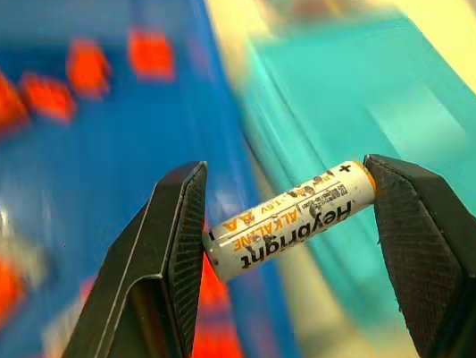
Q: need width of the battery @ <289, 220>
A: 1.3 centimetres
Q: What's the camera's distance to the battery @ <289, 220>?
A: 8.9 centimetres
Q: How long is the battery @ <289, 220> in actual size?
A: 4.8 centimetres
